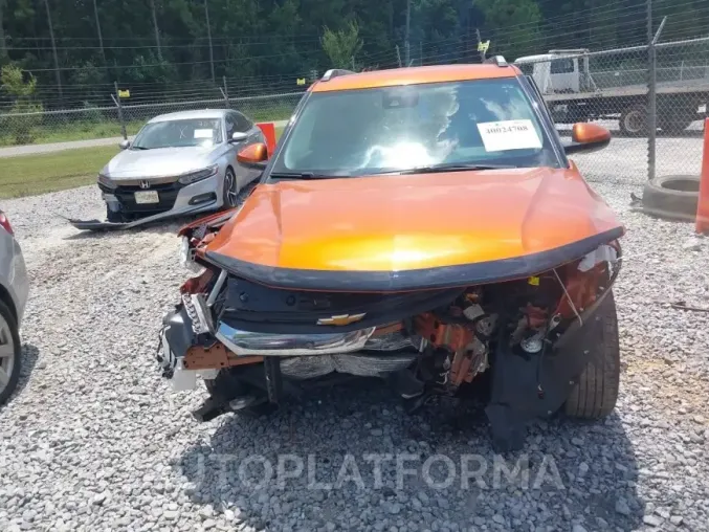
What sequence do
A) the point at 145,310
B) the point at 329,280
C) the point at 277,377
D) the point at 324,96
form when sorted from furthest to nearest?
the point at 145,310
the point at 324,96
the point at 277,377
the point at 329,280

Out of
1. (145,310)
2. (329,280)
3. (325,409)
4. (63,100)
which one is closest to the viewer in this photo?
(329,280)

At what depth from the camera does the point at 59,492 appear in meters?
3.03

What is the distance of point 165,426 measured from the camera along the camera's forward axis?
11.6 feet

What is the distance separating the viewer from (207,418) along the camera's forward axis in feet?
10.6

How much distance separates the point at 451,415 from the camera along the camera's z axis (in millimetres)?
3120

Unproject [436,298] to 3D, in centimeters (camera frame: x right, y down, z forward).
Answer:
(32, 13, 253)

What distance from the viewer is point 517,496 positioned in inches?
108

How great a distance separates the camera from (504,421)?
2783 millimetres

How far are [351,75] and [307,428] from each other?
2.70 meters

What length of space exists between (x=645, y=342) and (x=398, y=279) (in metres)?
2.44

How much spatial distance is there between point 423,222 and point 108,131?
31.0 metres

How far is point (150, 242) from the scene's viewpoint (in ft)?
25.8

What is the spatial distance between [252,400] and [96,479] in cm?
83

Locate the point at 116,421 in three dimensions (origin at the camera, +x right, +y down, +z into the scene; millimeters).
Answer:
(-1345, 880, 3635)

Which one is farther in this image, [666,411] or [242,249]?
[666,411]

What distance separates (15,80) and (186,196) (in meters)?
34.0

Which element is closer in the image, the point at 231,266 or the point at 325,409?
the point at 231,266

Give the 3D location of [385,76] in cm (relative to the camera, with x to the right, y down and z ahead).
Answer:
(22, -131, 447)

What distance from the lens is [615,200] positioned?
8485mm

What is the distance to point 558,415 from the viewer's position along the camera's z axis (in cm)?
331

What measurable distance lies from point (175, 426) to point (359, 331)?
4.90ft

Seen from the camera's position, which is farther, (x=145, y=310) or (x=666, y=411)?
(x=145, y=310)
